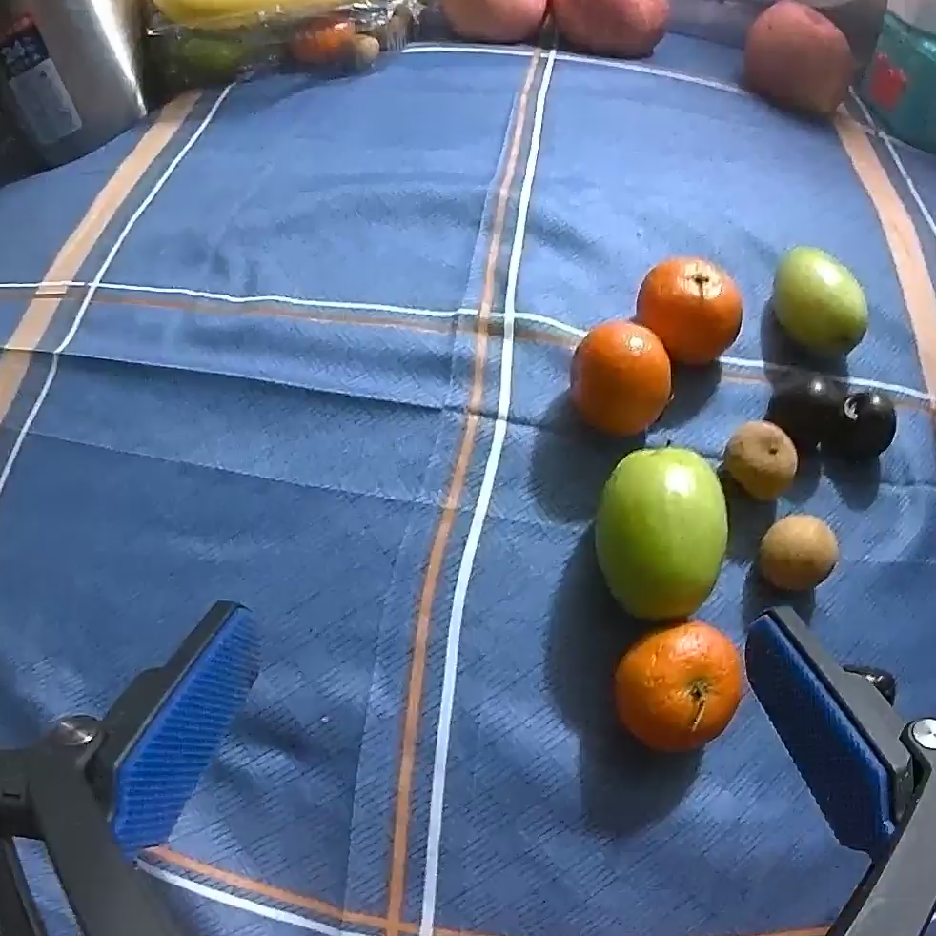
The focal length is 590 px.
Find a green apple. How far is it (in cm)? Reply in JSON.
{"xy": [660, 522], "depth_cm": 15.1}
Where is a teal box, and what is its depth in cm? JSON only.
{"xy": [925, 84], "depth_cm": 26.5}
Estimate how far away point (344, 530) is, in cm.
18.1
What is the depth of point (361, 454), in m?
0.192
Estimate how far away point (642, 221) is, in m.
0.244
